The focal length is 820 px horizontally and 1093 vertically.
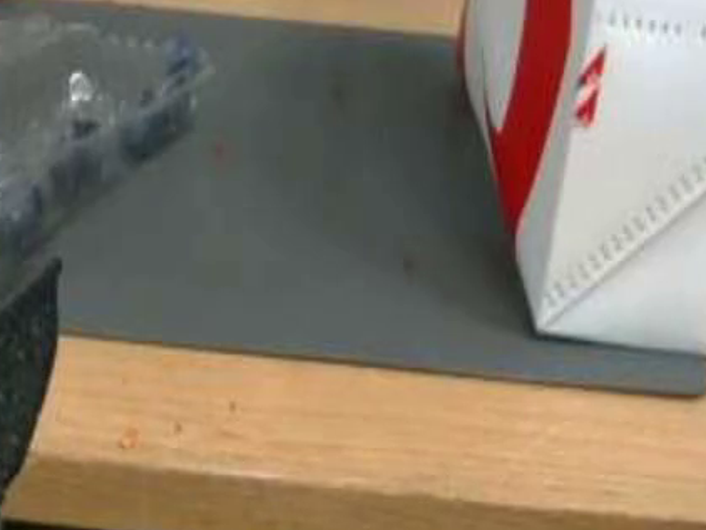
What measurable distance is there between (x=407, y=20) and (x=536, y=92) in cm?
38.5

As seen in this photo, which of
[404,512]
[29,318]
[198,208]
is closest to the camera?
[29,318]

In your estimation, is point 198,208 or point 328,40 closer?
point 198,208

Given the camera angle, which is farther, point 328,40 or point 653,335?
point 328,40

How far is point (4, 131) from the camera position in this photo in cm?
43.4

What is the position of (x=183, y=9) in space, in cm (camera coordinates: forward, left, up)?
(66.2, 14.0, 15.8)

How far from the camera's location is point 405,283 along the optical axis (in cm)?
34.9

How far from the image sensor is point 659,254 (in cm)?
30.8

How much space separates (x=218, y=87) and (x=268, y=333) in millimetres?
242

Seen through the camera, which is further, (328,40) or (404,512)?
(328,40)

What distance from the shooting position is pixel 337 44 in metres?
0.622

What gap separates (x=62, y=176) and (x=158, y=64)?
0.123 metres

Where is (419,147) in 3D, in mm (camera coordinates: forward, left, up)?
(470, -38, 51)

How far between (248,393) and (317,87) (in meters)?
0.286

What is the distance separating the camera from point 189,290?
328 mm

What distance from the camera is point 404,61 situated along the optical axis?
0.605 metres

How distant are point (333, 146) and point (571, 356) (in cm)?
18.9

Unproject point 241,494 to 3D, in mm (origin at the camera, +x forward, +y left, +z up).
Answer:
(253, 35, -54)

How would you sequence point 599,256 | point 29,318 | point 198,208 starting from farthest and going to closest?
point 198,208 → point 599,256 → point 29,318

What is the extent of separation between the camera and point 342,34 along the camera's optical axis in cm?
64.0

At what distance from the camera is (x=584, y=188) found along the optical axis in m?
0.297

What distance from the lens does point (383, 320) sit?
32.4cm

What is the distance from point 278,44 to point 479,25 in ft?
0.725
